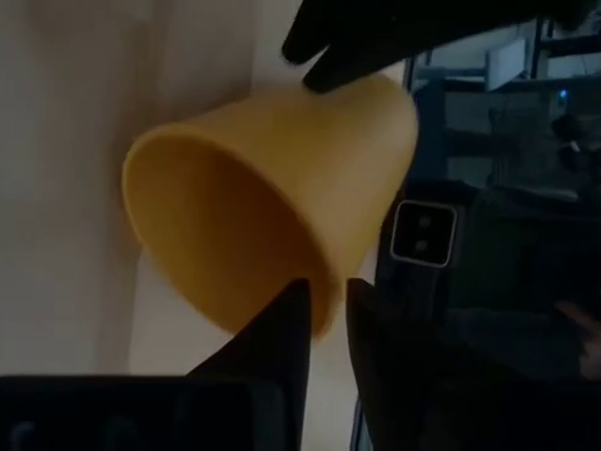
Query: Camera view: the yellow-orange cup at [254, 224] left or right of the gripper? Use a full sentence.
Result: The lateral correction needed for the yellow-orange cup at [254, 224] is to the left.
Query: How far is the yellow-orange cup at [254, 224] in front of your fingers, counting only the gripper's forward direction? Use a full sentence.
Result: The fingertips would draw even with the yellow-orange cup at [254, 224] after a forward move of 6.5 cm.
